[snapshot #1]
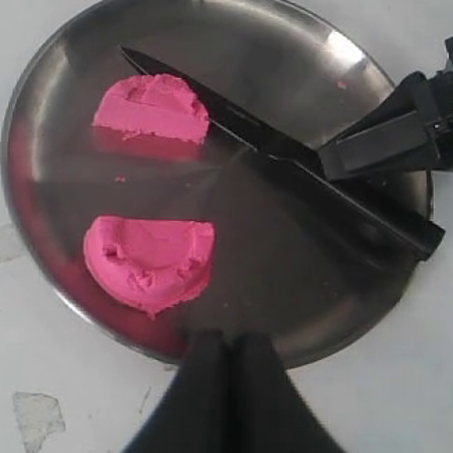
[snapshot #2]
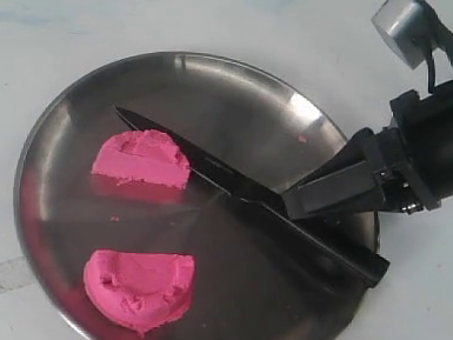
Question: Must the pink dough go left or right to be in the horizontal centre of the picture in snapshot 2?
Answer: right

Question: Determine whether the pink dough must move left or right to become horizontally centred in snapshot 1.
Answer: right

